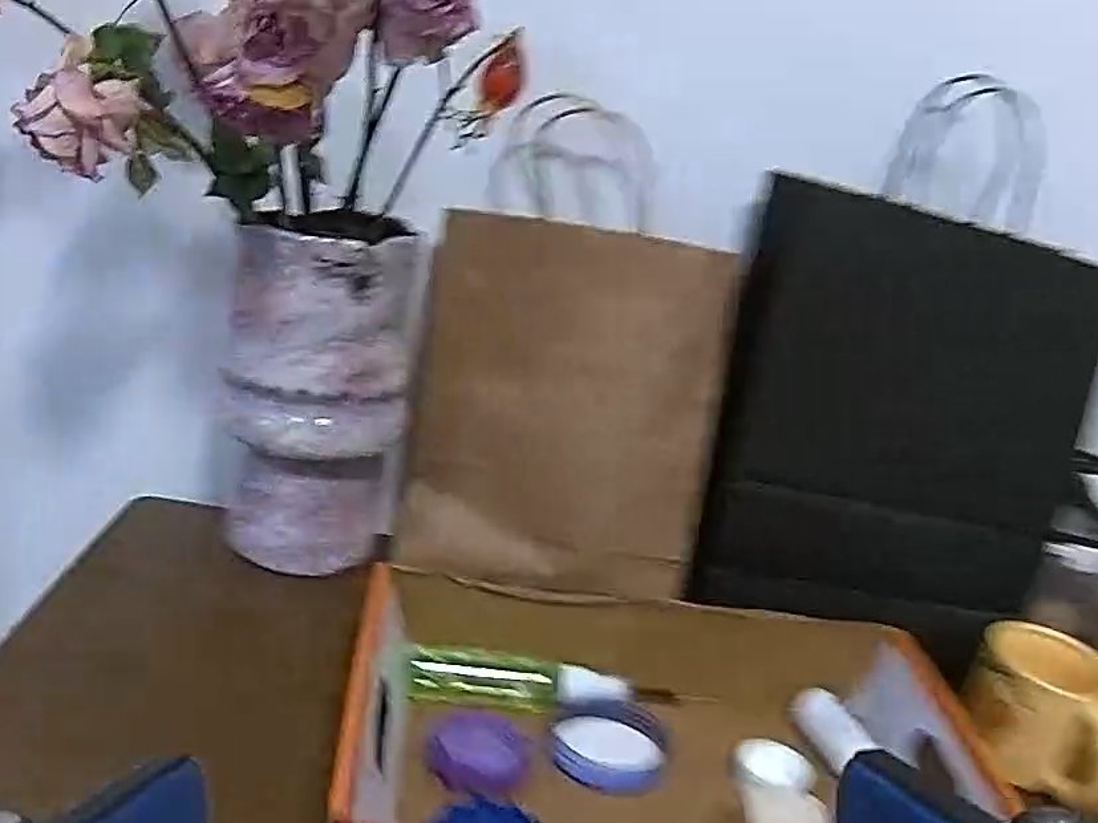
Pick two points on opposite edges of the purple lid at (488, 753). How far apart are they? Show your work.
True span: about 5.5 cm
Endpoints: (425, 743), (530, 761)
Span in the image = sqrt((530 - 425)^2 + (761 - 743)^2) = 107 px
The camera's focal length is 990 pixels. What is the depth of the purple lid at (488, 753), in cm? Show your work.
Distance = focal length * true span / span in the image = 990 * 5.5 / 107 = 50.9 cm
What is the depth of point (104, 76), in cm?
47.5
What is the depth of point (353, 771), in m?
0.397
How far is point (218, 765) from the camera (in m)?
0.488
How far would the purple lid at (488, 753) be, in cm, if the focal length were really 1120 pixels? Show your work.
Distance = focal length * true span / span in the image = 1120 * 5.5 / 107 = 57.6 cm
